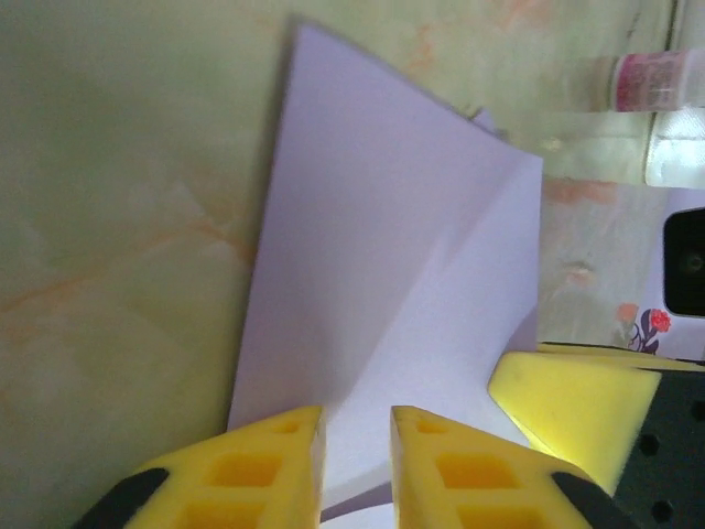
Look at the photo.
Prompt: displacement to the smaller bottle, fingertip origin, gripper axes
Measure in mm.
Response: 149 right / 48 up / 161 forward

Prompt: In the tool frame, where vertically is the paper at (x=394, y=281) compared with the gripper's line of pointing (mm)?
Response: 15 up

Prompt: If we only count the gripper's forward direction, how far is the paper at (x=394, y=281) from the fingertips (mm)? Leave out the unit.
Response: 26

